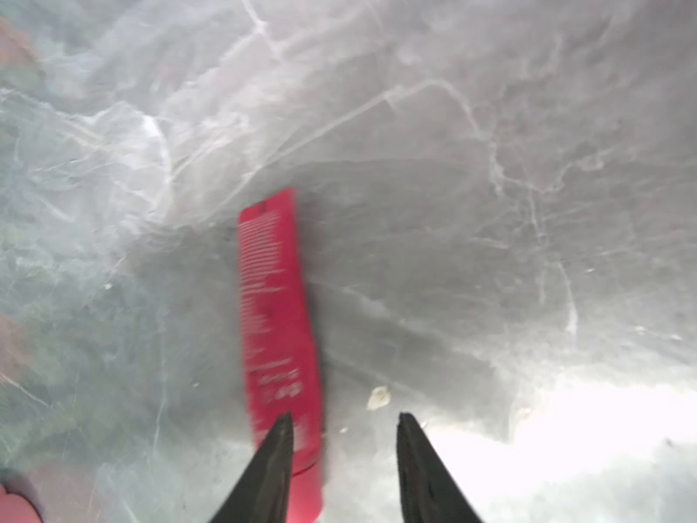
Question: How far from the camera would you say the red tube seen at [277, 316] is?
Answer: 14.2 cm

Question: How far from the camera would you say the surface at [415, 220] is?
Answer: 13.8 cm

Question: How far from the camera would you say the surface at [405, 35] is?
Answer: 14.2 cm

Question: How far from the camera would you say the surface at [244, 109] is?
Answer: 17.6 cm

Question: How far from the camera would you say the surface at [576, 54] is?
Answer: 11.7 cm

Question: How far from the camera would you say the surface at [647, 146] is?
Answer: 10.8 cm

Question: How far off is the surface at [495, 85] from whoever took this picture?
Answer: 12.7 cm

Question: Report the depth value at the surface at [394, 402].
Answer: 14.1 cm

